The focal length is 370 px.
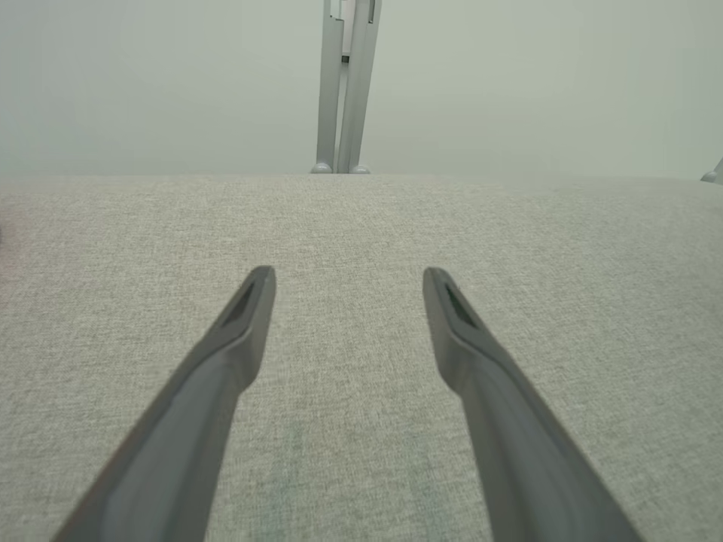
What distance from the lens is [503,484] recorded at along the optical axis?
0.061 m

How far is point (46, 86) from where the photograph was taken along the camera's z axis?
0.474 meters

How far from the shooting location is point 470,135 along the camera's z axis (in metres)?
0.687

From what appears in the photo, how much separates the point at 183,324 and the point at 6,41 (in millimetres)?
567

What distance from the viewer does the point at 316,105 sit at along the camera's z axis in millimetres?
592

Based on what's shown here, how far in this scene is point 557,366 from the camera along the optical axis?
0.192 metres

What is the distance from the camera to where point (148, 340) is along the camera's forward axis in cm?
16.9

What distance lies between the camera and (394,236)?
0.866ft

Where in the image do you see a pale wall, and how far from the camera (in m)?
[81,75], 0.479 m

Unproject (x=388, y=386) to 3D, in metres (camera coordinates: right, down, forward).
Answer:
(0.013, 0.052, 0.170)

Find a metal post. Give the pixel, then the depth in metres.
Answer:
(358, 84), 0.581 metres

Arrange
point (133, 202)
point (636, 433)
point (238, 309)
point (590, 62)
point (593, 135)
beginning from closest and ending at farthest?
point (238, 309)
point (636, 433)
point (133, 202)
point (590, 62)
point (593, 135)

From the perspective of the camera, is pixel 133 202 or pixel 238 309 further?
pixel 133 202

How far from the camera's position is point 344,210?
0.289 meters

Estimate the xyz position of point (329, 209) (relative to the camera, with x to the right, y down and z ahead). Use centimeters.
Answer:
(-2.4, -4.9, 28.6)

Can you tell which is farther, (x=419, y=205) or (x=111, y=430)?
(x=419, y=205)

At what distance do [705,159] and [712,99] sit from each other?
16.6 centimetres

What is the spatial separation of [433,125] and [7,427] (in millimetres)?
671

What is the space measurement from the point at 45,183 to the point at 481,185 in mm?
398
